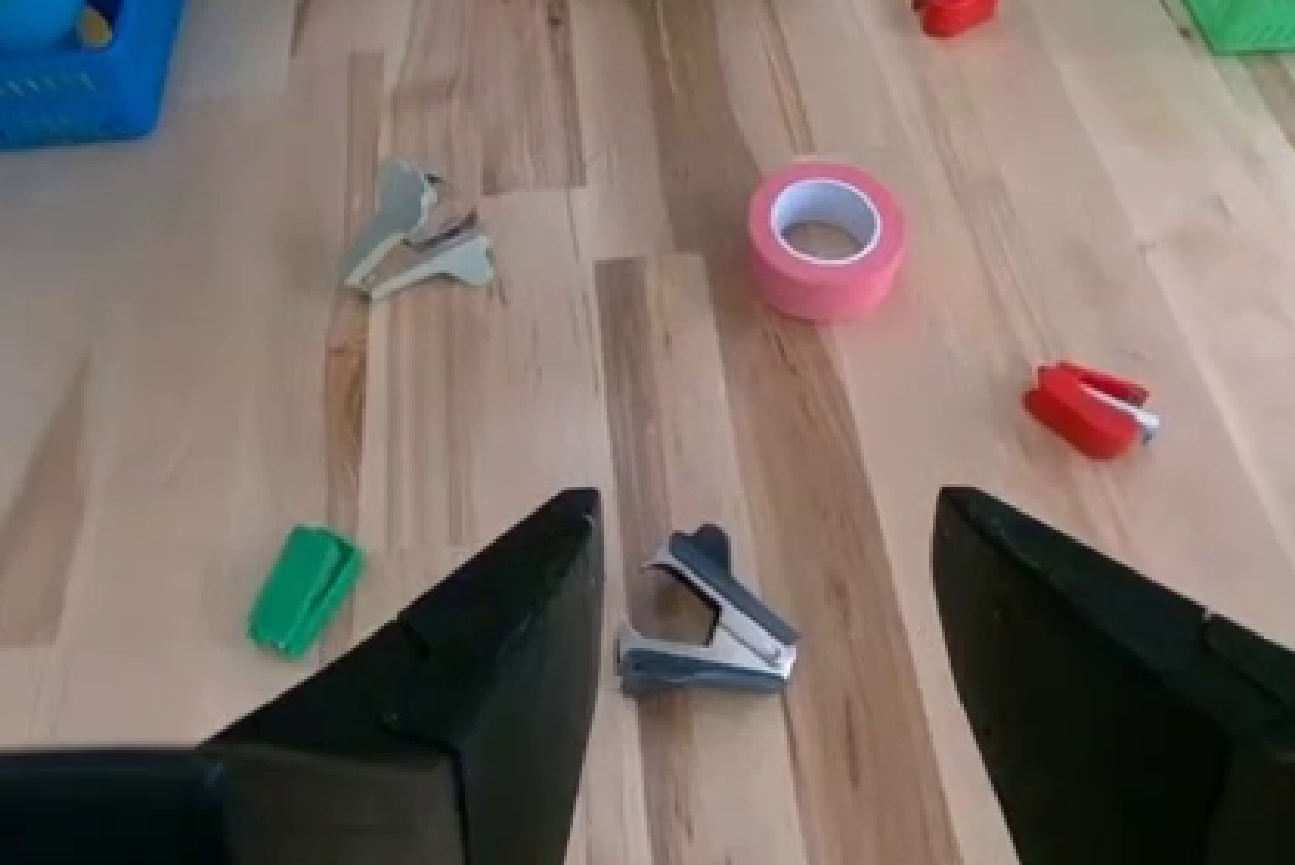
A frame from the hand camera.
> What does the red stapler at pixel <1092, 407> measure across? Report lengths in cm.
About 3.0 cm
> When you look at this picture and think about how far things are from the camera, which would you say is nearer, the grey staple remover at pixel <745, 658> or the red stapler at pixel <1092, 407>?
The grey staple remover
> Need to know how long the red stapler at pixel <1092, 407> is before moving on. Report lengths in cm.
About 4.7 cm
